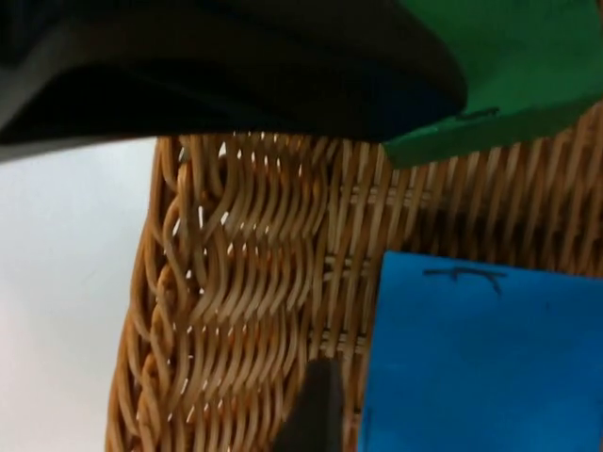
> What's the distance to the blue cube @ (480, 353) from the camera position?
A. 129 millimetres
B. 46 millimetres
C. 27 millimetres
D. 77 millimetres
A
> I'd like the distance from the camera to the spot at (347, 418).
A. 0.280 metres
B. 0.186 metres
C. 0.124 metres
B
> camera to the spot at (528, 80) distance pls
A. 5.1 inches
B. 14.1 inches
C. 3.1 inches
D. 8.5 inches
A
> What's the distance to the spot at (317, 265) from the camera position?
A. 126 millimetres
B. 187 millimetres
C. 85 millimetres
B
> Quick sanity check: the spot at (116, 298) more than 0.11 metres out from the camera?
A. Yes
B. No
A
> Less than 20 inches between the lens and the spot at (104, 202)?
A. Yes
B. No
A
